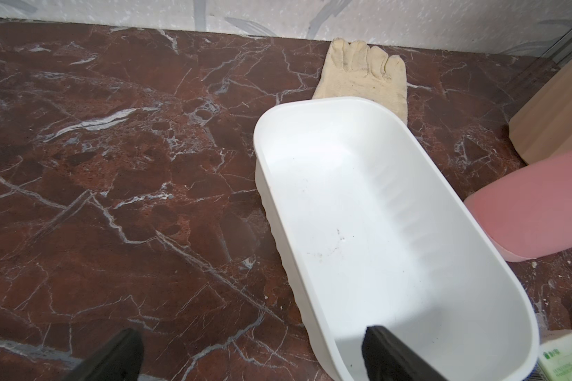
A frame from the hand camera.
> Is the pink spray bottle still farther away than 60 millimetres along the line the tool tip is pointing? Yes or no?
Yes
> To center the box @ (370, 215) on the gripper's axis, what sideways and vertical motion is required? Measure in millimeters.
130 millimetres to the right and 37 millimetres down
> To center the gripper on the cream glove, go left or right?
Right
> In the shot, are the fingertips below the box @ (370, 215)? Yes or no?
Yes
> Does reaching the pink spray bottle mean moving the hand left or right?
Right
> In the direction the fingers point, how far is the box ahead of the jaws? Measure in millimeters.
163 millimetres
